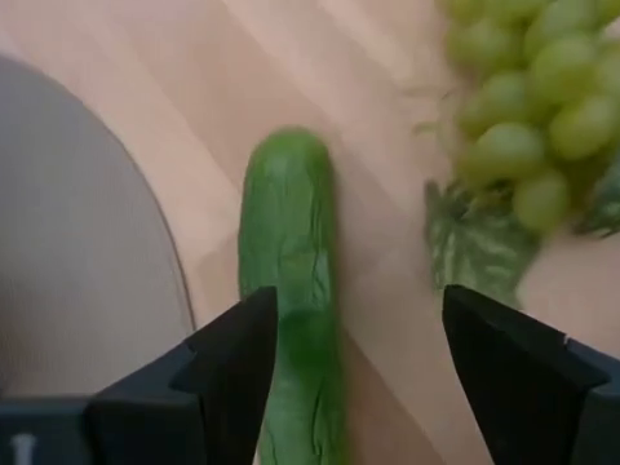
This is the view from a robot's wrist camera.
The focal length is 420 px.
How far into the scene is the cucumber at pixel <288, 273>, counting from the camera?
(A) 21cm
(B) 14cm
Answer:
B
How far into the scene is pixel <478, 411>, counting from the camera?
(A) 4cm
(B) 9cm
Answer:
B
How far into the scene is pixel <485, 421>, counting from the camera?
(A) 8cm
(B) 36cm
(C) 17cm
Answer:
A
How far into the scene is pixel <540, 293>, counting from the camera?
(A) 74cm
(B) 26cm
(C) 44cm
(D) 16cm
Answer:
D
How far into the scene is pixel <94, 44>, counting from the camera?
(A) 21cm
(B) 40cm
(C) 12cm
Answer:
A
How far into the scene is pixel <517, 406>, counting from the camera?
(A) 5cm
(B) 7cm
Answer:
B
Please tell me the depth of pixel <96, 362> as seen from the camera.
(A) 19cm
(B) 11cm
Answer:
A
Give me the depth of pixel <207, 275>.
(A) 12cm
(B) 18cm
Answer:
B
